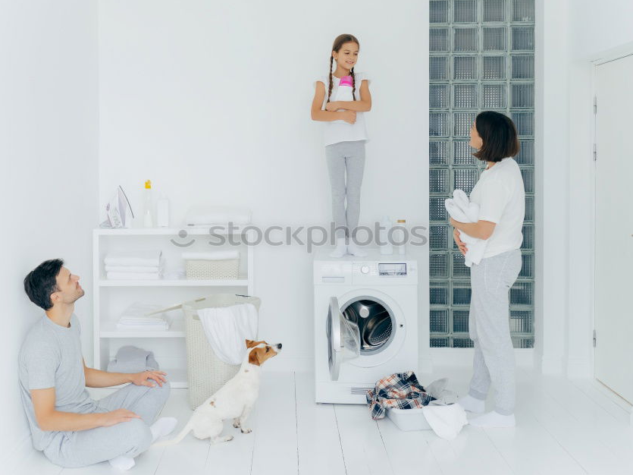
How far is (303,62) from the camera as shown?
3.95 metres

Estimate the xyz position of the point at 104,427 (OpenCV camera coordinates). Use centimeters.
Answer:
(-78, 70, 251)

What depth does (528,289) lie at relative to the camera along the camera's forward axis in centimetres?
409

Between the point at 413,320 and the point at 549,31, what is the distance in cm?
182

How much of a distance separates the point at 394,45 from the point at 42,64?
1.96 meters

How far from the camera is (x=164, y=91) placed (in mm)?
3947

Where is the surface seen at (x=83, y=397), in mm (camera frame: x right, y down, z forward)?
(-931, 642, 2703)

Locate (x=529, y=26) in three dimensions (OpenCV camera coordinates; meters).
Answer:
(1.24, -1.22, 3.99)

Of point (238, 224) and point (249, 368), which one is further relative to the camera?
point (238, 224)

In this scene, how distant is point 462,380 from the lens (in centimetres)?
377

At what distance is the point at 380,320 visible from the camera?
3.43m

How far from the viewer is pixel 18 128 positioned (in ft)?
8.71

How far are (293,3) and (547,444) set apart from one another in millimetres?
2692

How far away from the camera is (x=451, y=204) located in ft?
9.79

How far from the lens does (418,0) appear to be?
3.93 meters

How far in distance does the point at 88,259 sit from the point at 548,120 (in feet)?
8.74

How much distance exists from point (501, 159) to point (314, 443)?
1435mm

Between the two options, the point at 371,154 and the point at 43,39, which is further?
the point at 371,154

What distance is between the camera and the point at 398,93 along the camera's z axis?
3.96 m

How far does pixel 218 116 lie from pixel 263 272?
0.95 metres
